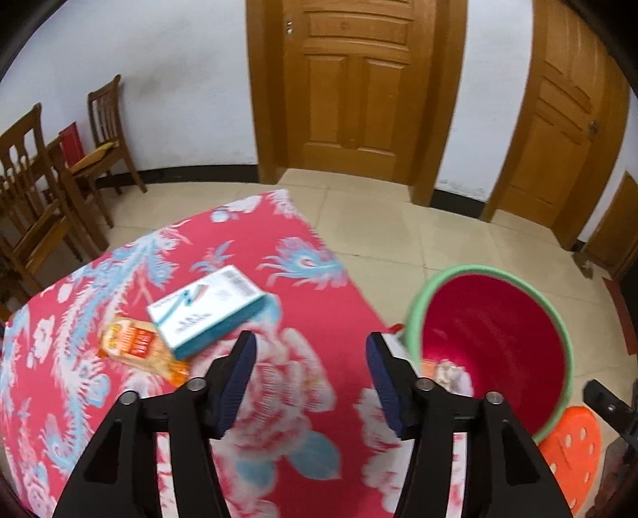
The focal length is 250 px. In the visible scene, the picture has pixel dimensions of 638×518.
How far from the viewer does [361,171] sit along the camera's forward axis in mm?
1417

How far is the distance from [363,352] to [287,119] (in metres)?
1.451

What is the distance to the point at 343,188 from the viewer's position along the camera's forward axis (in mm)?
1356

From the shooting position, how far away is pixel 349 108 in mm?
1133

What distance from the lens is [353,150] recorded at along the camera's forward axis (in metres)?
1.323

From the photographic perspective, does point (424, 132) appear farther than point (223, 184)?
No

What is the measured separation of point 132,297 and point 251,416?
18.3cm

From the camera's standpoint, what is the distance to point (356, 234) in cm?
110.4

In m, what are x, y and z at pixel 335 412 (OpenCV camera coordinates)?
(0.016, 0.100, 0.156)

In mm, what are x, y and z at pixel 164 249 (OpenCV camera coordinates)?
(-184, -29, 262)

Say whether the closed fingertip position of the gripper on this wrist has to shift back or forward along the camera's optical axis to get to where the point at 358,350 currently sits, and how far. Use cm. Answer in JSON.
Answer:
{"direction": "forward", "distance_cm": 5.8}

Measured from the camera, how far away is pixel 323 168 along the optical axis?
57.36 inches

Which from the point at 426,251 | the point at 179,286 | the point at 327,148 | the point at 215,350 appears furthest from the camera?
the point at 327,148

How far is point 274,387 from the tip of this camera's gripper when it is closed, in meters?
0.070

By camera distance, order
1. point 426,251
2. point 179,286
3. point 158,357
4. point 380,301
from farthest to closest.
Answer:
point 426,251, point 380,301, point 179,286, point 158,357

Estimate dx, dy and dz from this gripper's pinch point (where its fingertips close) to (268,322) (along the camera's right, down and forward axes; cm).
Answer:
(-3.8, 0.8, 7.4)

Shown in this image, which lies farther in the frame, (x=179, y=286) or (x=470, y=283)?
(x=470, y=283)

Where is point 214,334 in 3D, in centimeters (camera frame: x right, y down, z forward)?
(-7.7, 4.9, 17.8)

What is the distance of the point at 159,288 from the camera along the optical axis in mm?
225

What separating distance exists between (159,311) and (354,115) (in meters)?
1.393

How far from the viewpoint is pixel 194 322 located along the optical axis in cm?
16.6

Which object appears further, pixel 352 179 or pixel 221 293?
pixel 352 179

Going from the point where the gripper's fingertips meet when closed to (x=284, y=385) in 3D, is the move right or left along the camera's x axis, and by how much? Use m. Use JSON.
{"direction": "left", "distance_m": 0.022}

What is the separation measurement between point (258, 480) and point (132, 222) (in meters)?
1.606

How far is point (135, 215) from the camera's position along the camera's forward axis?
1.256 meters

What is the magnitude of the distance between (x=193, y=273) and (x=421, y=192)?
128.9 centimetres

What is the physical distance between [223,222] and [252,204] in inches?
1.92
